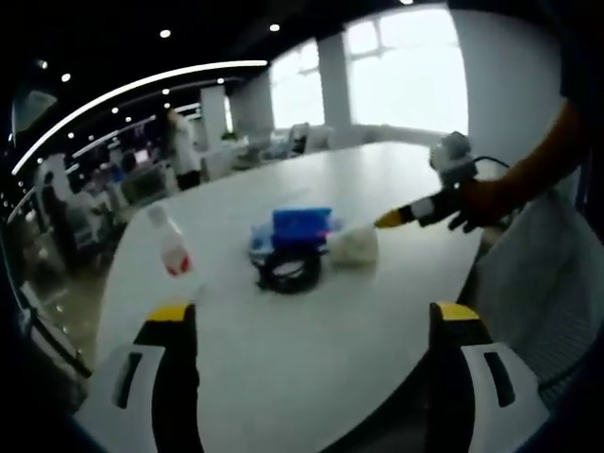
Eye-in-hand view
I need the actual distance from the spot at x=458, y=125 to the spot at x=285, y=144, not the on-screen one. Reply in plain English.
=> From the spot at x=458, y=125 to the spot at x=285, y=144 it is 236 cm.
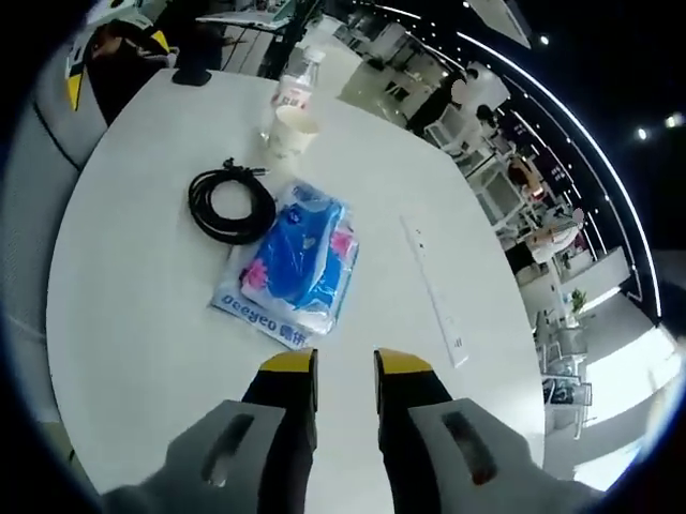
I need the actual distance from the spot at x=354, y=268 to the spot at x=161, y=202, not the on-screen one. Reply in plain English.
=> From the spot at x=354, y=268 to the spot at x=161, y=202 it is 27 cm.
